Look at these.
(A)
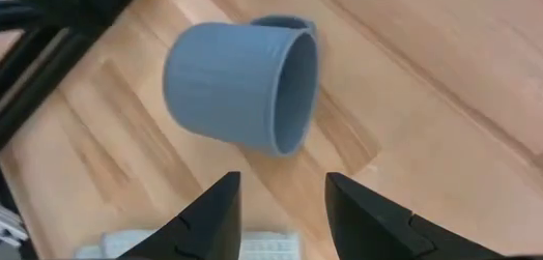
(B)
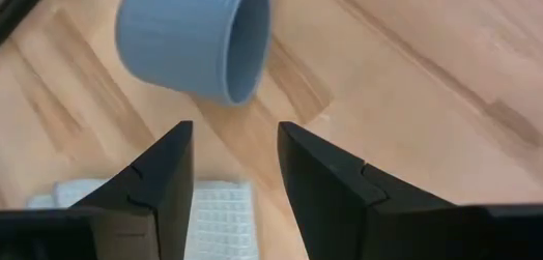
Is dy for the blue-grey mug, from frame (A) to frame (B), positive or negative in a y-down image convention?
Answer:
negative
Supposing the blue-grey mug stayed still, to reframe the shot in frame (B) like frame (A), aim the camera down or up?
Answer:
up
